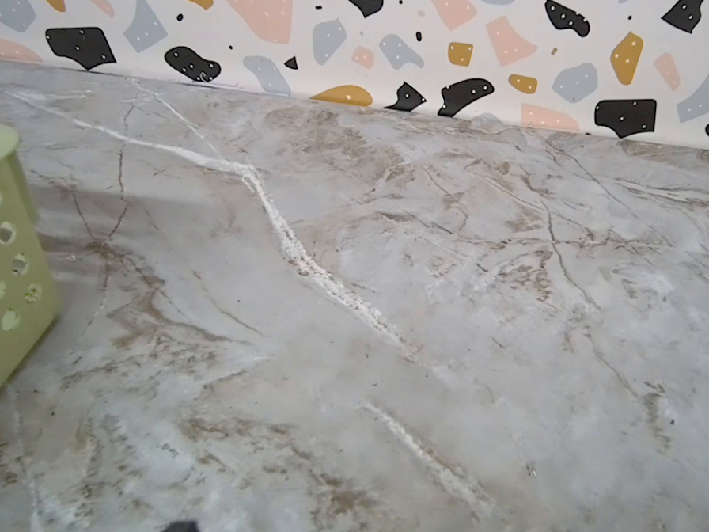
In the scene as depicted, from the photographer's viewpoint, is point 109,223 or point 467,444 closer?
point 467,444

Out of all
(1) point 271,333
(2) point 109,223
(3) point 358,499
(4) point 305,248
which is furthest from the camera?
(2) point 109,223

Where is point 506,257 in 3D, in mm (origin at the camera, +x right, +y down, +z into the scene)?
(93, -5, 312)

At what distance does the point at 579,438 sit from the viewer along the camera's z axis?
0.222m

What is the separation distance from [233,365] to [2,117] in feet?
0.999

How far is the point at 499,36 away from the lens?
0.438m

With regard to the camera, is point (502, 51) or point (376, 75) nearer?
point (502, 51)

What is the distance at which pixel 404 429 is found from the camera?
233 mm

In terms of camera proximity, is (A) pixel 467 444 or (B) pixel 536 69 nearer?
(A) pixel 467 444

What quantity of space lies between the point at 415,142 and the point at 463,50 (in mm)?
108

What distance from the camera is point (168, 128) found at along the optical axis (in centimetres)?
43.3

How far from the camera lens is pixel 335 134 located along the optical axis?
0.427 m

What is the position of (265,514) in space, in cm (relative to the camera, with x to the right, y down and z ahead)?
(-3.0, 8.6, 21.2)

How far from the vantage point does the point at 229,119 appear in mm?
444

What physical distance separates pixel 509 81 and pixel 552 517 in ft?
1.193

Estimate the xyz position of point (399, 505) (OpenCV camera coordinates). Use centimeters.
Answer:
(1.9, 8.6, 20.9)

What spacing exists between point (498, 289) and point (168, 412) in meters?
0.169

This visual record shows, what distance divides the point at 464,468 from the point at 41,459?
0.537 ft

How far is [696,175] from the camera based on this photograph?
0.372 m

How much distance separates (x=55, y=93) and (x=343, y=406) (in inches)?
14.74

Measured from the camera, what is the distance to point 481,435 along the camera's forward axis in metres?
0.228

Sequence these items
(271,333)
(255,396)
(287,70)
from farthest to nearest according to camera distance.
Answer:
(287,70) > (271,333) > (255,396)

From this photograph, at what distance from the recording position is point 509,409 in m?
0.235
